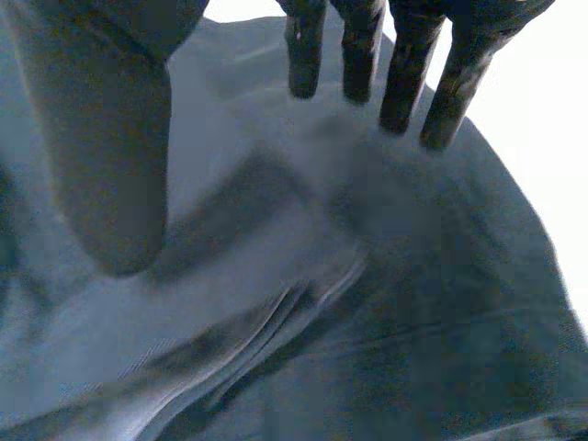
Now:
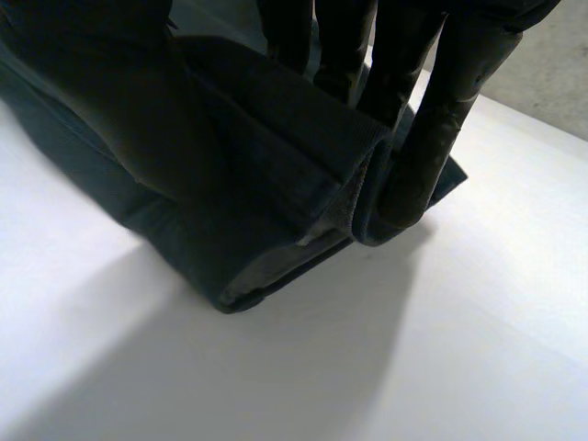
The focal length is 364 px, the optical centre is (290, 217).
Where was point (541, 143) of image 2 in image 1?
out of view
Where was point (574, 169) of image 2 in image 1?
out of view
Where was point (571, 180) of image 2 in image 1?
out of view
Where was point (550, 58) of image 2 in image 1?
out of view
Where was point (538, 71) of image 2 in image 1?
out of view
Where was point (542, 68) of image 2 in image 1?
out of view
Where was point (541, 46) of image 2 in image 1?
out of view
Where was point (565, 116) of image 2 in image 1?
out of view
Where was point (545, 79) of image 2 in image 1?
out of view
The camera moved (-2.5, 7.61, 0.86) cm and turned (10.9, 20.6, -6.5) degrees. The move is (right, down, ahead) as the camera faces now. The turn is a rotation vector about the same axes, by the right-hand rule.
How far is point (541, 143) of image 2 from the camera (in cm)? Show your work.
Same point in image 1: out of view, so can't triangulate
Depth by eye ≈ 50.5 cm
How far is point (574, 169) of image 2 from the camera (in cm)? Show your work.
Same point in image 1: out of view, so can't triangulate
Depth by eye ≈ 48.1 cm
